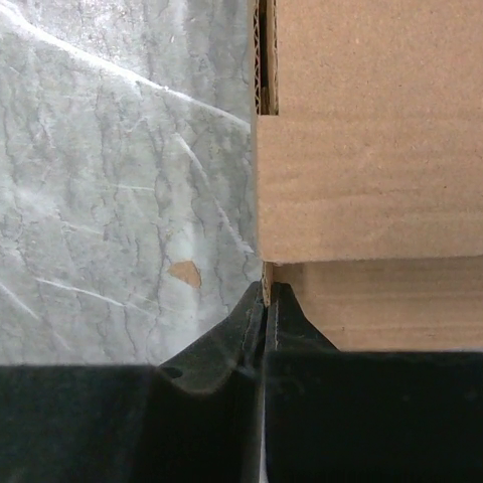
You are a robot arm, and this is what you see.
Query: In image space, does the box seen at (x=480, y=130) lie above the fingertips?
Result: Yep
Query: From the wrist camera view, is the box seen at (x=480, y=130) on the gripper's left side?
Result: Nope
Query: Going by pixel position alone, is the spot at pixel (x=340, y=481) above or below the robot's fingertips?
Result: Below
